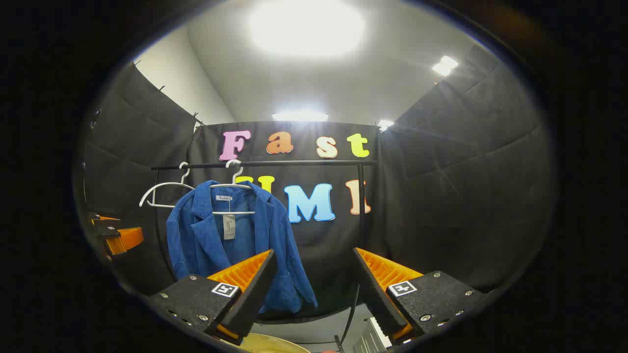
3D dist the surface at (331, 79) to the surface at (347, 139) = 134 centimeters
range the surface at (228, 223) to the surface at (372, 113) = 300 centimeters
farther of the surface at (347, 139) and the surface at (293, 77) = the surface at (293, 77)
